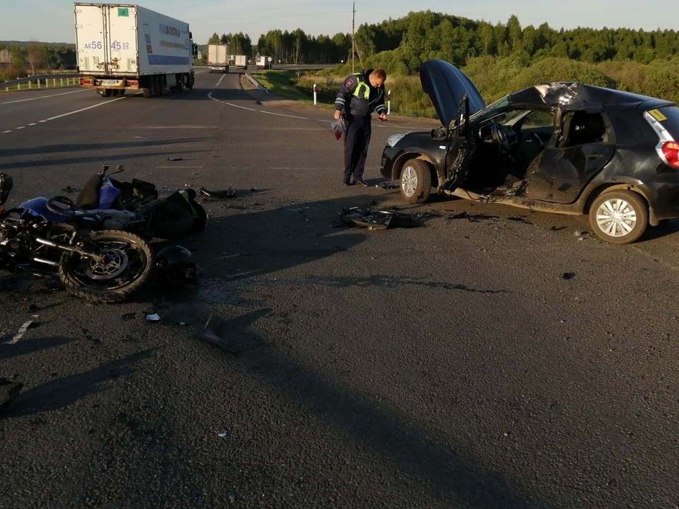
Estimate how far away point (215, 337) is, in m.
4.418
